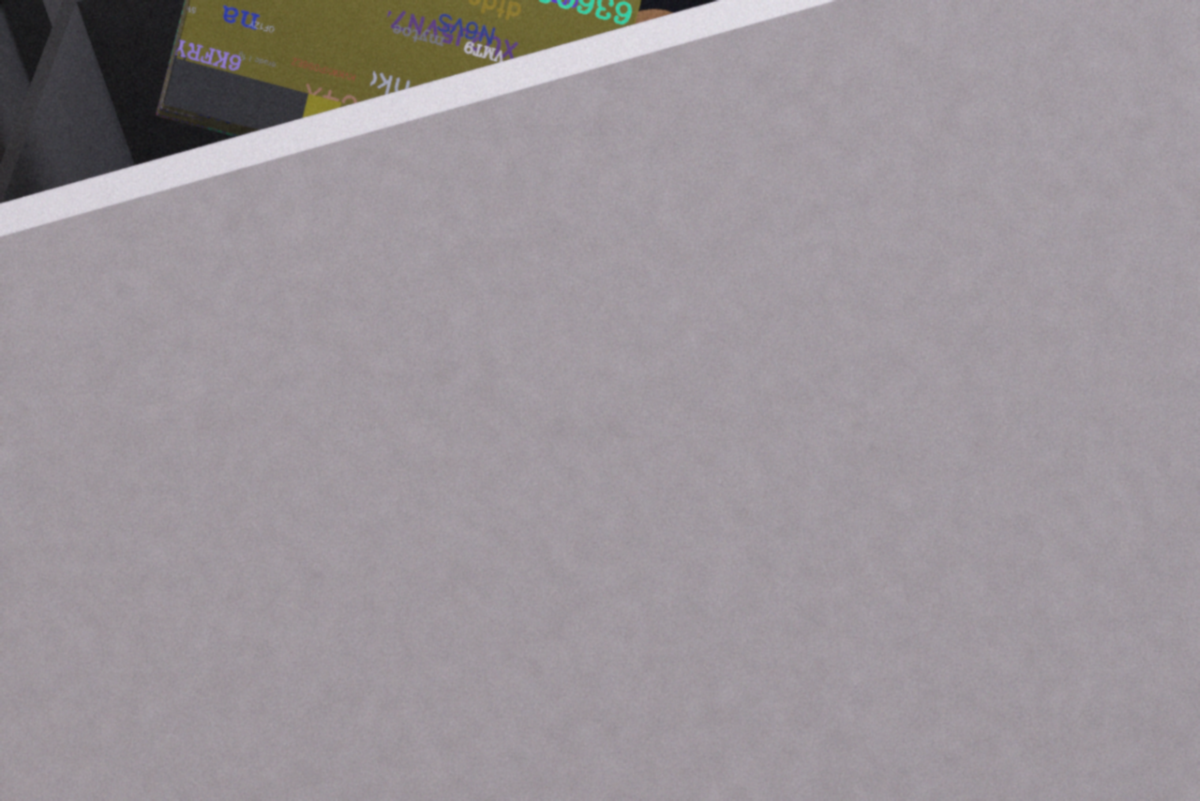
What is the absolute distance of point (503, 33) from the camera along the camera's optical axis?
1539 mm

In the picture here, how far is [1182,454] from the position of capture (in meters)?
0.874

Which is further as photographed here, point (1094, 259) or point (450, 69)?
point (450, 69)

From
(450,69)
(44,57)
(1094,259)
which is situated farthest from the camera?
(44,57)

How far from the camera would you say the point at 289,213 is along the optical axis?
800 millimetres

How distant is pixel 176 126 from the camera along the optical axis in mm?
1841

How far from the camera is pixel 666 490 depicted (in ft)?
2.810

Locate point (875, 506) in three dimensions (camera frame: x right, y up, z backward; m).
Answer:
(0.078, -0.030, -0.868)

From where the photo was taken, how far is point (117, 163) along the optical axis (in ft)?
5.964

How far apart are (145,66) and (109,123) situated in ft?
0.132

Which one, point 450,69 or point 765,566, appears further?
point 450,69

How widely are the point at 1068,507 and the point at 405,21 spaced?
72.5cm

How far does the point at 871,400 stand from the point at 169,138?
1.060 metres

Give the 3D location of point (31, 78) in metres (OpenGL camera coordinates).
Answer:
(-0.359, 0.203, -1.942)

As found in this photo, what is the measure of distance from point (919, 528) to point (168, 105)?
28.51 inches

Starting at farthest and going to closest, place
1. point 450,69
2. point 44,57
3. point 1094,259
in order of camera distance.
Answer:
1. point 44,57
2. point 450,69
3. point 1094,259

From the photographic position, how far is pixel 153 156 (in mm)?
1852

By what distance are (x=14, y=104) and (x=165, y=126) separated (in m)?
0.117

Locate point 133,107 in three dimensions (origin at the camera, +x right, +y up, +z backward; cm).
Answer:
(-27.8, 17.5, -183.5)

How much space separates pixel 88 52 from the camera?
1.805 meters

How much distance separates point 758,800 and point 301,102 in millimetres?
690

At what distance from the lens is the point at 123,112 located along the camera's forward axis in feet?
6.026
